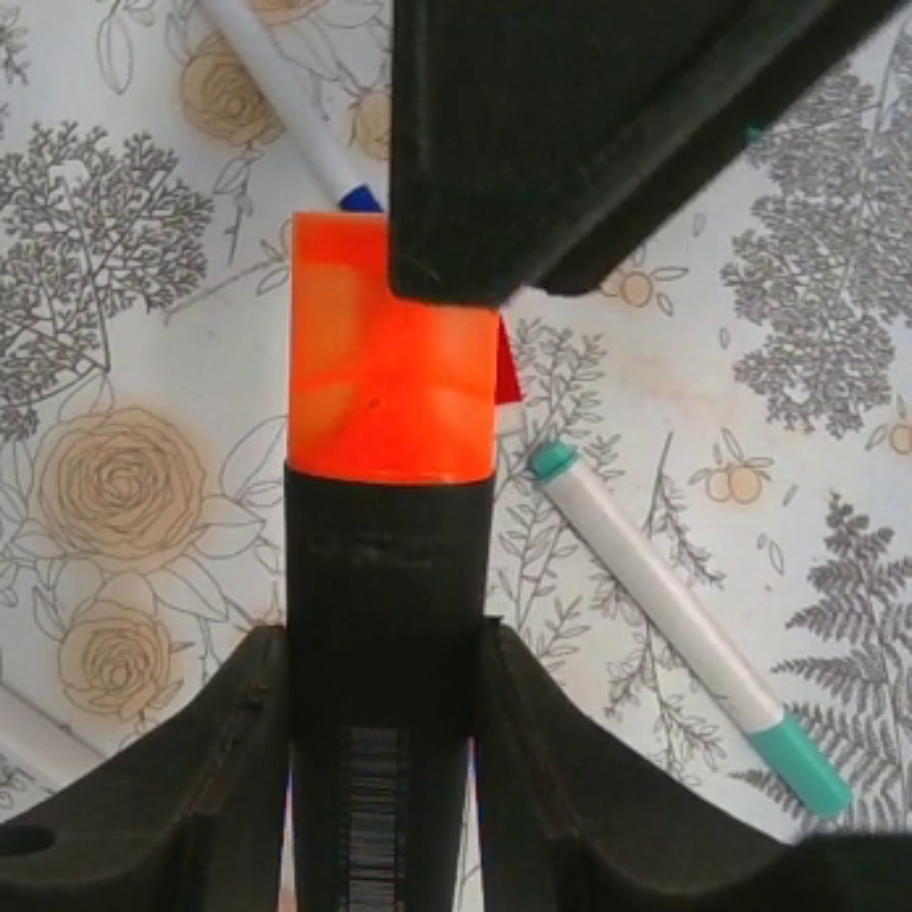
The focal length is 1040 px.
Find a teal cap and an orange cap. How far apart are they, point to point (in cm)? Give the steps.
Teal cap: pixel (789, 750), depth ≈ 26.7 cm
Orange cap: pixel (390, 374), depth ≈ 12.5 cm
Offset in the image plane ≈ 12.9 cm
Depth offset = 26.7 - 12.5 = 14.2 cm
Distance = √(offset in the image plane² + depth offset²) = √(12.9² + 14.2²) = 19.2 cm
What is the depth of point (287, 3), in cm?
27.0
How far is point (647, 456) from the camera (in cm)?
27.7
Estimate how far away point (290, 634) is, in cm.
13.8
